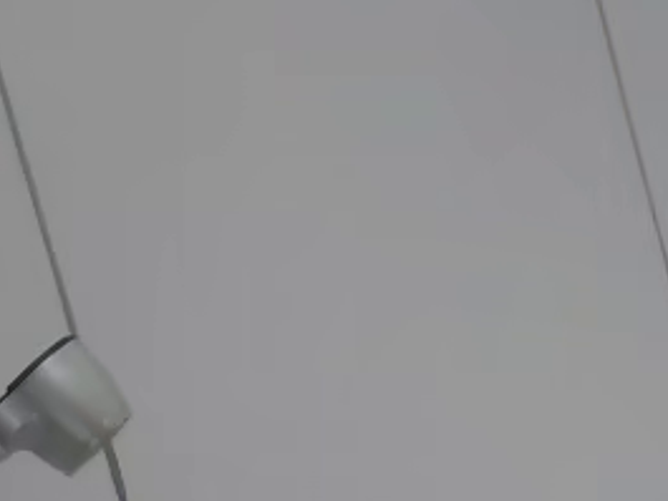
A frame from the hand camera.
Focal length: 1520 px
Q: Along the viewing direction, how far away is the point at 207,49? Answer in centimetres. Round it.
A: 92
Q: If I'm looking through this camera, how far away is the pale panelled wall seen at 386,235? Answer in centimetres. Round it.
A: 94
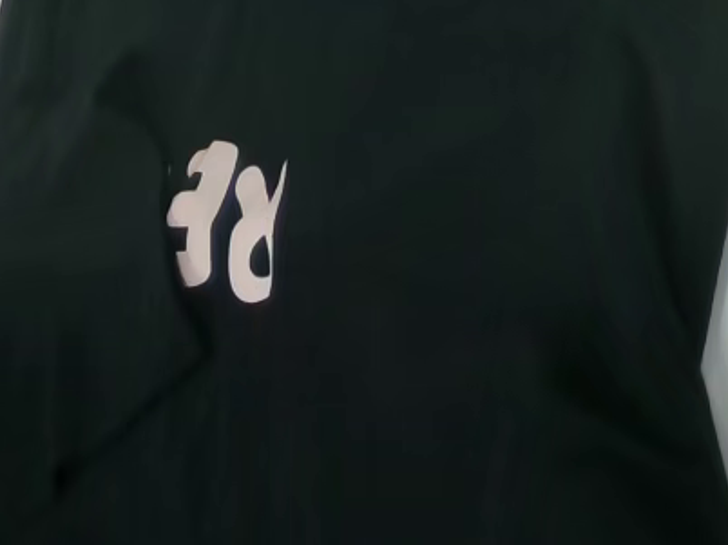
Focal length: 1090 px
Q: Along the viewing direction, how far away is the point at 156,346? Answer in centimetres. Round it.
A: 38
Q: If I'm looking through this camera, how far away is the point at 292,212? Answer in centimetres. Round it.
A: 35
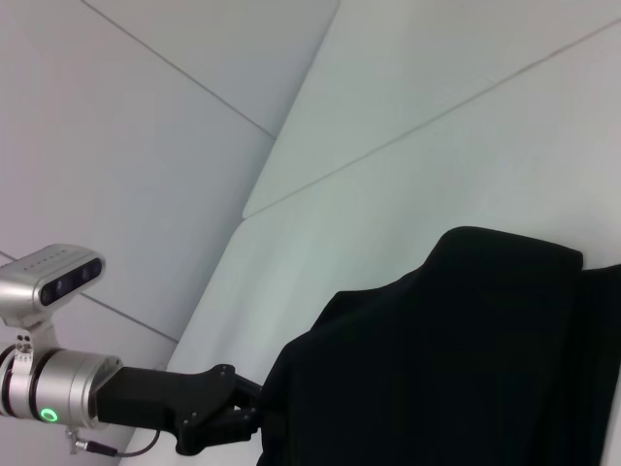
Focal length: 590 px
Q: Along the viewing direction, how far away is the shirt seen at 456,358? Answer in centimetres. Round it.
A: 33
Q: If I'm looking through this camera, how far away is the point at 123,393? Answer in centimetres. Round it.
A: 45
